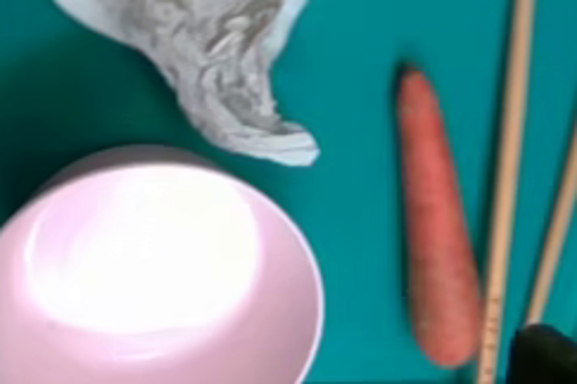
Q: Give me the depth of the teal tray. [cm]
A: About 27.0 centimetres from the camera.
Q: Checking: how far is the small orange carrot at x=442, y=261 from the teal tray at x=24, y=93? [cm]
A: Estimated: 16.9 centimetres.
Q: Is the breadth of the small orange carrot smaller than 4.1 centimetres? True or false?
A: true
